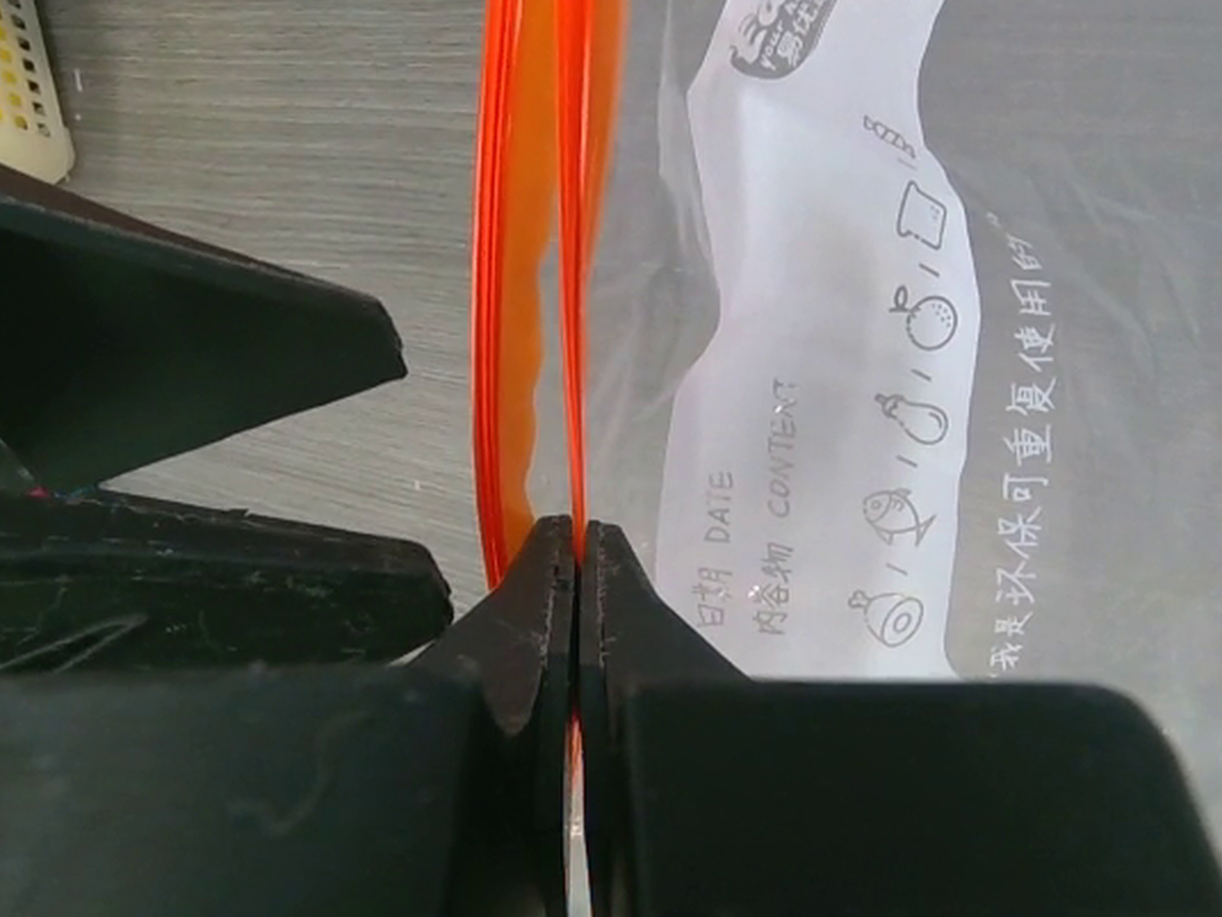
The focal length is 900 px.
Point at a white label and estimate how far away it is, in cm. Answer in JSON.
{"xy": [815, 455], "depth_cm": 30.4}
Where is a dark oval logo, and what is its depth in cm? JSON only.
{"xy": [780, 33], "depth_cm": 29.7}
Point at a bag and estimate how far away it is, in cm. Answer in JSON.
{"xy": [947, 327], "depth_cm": 28.8}
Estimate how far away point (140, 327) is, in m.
0.147
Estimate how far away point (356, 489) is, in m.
0.401
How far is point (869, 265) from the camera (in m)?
0.293
